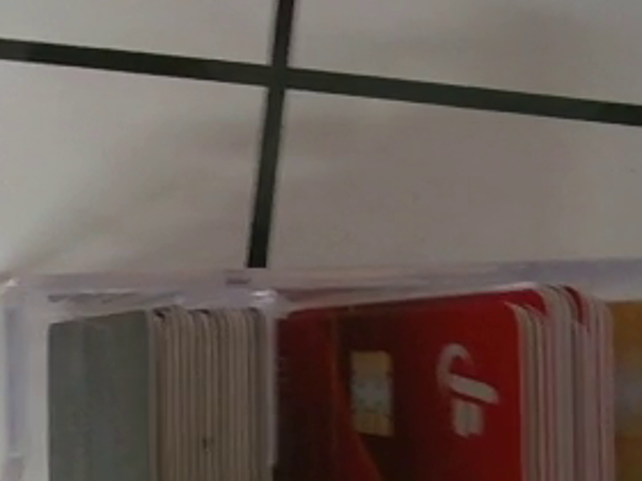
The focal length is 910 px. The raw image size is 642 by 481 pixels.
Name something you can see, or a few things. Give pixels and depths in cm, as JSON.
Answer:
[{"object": "red cards", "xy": [450, 461], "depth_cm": 10.6}]

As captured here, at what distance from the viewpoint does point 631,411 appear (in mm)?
110

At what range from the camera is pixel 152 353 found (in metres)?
0.101

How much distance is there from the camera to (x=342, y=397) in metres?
0.121

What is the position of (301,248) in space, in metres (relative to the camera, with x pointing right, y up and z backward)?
(-0.004, -0.002, -0.165)

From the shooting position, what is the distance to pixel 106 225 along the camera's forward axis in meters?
0.162

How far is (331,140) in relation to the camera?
16.9cm

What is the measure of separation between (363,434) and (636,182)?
0.084 m

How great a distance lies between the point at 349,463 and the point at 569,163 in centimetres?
8.1

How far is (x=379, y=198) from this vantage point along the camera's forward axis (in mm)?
168

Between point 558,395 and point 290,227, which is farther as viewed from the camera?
point 290,227

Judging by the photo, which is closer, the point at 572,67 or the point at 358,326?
the point at 358,326

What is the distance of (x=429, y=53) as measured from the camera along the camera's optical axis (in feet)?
0.567

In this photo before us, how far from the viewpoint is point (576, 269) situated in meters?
0.171

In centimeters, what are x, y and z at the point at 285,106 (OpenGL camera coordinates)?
(-0.7, 2.4, -16.8)

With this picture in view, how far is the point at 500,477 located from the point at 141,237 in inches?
3.35

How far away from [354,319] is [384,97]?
6.2cm
